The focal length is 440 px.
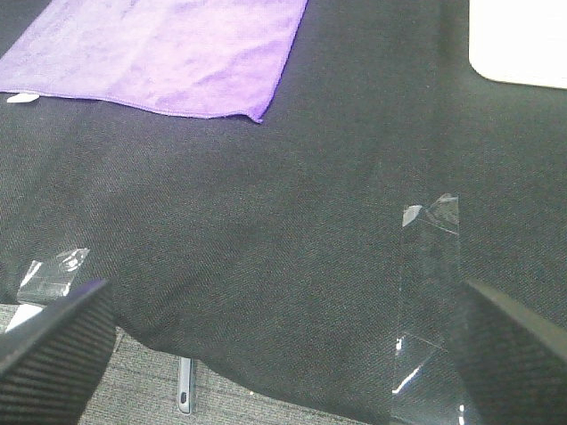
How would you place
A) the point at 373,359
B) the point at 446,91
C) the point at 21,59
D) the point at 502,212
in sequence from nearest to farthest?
the point at 373,359 → the point at 502,212 → the point at 446,91 → the point at 21,59

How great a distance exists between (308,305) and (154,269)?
0.127 meters

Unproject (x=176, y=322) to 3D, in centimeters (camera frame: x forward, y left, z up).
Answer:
(34.1, 8.0, -8.3)

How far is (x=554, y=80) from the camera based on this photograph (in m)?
0.442

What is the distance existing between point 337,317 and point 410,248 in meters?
0.083

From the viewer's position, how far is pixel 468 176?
39.0cm

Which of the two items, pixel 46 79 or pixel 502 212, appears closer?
pixel 502 212

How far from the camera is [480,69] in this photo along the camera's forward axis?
1.496ft

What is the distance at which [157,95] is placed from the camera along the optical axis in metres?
0.468

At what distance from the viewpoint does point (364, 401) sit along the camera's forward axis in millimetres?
306

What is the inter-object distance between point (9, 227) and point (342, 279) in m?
0.290

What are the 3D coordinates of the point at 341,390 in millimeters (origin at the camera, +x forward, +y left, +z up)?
(310, -40, -121)

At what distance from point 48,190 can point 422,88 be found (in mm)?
371

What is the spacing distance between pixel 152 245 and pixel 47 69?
0.275 metres

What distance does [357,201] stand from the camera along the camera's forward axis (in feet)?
1.260

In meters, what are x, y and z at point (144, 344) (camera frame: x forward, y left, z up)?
(0.336, 0.103, -0.098)

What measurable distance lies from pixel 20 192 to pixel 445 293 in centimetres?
37.7

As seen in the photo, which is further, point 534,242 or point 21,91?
point 21,91

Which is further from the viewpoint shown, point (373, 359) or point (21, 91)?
point (21, 91)

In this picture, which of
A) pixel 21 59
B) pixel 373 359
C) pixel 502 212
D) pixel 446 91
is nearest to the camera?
pixel 373 359

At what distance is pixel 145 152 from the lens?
429 millimetres

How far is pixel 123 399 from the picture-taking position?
884 millimetres

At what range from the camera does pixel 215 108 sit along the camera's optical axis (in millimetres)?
453
